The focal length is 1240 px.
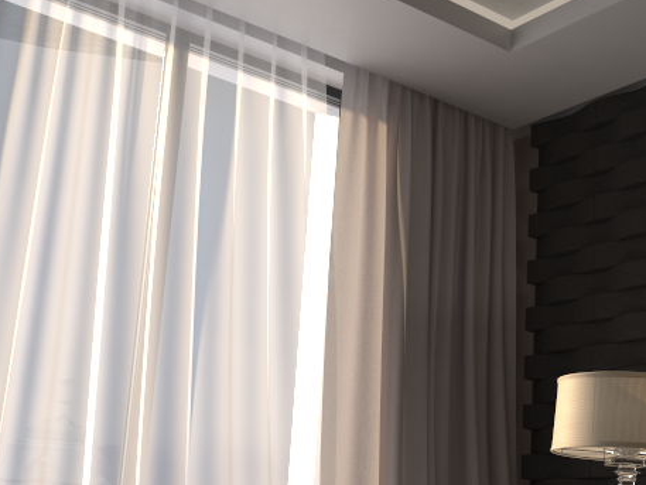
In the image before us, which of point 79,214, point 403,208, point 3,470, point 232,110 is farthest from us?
point 403,208

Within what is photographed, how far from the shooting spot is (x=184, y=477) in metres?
4.04

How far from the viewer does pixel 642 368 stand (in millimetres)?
4487

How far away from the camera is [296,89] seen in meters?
4.64

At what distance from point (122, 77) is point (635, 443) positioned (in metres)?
2.05

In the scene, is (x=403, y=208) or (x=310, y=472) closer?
(x=310, y=472)

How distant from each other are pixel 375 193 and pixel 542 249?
821 mm

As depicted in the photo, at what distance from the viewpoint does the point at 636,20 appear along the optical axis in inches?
168

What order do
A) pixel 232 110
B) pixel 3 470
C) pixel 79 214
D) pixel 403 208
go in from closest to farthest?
pixel 3 470, pixel 79 214, pixel 232 110, pixel 403 208

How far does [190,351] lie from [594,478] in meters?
1.63

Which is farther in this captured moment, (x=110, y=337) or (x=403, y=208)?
(x=403, y=208)

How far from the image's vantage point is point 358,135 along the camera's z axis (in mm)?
4781

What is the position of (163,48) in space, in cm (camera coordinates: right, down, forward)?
(-54, -66, 426)

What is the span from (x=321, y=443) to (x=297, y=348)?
0.35 metres

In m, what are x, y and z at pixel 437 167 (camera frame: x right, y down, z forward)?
(0.47, -0.30, 5.05)

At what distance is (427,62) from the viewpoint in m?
4.75

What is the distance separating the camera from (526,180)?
5401 millimetres

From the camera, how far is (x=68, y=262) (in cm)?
393

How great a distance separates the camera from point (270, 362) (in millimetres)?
4452

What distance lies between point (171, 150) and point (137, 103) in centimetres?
22

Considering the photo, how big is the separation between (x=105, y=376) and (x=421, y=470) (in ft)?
4.34

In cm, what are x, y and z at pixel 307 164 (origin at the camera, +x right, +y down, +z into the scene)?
(-6, -29, 468)

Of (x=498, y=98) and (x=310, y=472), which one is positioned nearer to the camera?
(x=310, y=472)
